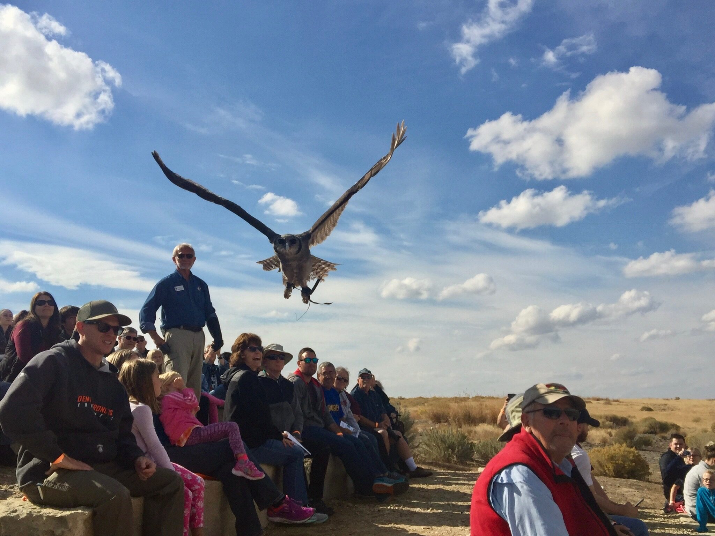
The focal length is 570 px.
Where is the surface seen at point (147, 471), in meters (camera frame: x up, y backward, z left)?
(-1.30, -3.64, 1.33)

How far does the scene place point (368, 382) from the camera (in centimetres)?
907

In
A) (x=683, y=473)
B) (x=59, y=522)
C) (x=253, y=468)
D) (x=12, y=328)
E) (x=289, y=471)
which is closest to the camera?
(x=59, y=522)

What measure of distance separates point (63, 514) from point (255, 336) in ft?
8.90

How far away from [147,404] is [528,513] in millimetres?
3012

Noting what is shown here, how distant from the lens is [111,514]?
10.8 ft

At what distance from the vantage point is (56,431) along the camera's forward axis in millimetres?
3379

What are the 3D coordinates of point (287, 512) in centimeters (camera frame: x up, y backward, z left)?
(-238, -558, 68)

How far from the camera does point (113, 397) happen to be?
3.62m

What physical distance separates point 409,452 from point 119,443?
20.5 ft

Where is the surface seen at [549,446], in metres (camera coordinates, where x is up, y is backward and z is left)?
(-0.77, -2.49, -0.83)

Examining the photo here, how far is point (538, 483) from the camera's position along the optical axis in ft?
7.17

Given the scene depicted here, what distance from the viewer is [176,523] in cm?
374

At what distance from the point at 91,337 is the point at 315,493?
369 centimetres

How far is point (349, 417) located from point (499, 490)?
5.70 m

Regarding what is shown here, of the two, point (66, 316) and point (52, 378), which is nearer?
point (52, 378)

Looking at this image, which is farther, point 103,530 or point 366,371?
point 366,371

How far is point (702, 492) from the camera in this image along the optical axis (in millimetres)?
6902

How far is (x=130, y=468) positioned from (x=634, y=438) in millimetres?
19519

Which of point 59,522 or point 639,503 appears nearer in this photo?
point 59,522

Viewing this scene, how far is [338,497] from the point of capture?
721 cm

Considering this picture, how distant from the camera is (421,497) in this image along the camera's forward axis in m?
7.59

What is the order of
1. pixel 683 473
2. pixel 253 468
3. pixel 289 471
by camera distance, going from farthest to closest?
pixel 683 473 > pixel 289 471 > pixel 253 468
